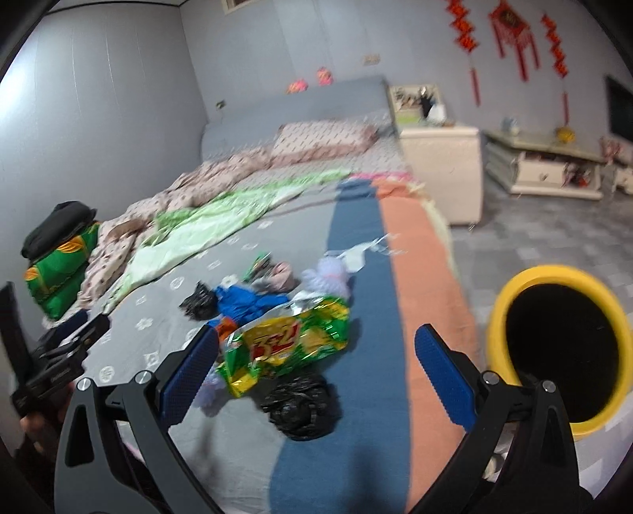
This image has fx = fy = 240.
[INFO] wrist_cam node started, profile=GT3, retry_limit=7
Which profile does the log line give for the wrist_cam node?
The log line gives the profile as GT3.
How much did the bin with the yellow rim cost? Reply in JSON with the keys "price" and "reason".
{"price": null, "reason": "I can't tell what the bin cost from a photo."}
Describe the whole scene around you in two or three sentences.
You are facing a bed with a grey, blue and orange cover, and a cluster of crumpled bags and bunched-up cloth lies on it in front of your gripper. A bin with a yellow rim stands on the grey floor to the right, and a pale cabinet and a low stand are further back. Red decorations hang on the far wall.
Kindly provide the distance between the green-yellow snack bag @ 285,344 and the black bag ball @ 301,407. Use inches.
Roughly 2.8 inches
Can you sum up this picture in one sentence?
A bedroom is seen from between gripper jaws, with a bed that has crumpled bags and small cloth items lying on it and a yellow-rimmed bin standing beside it.
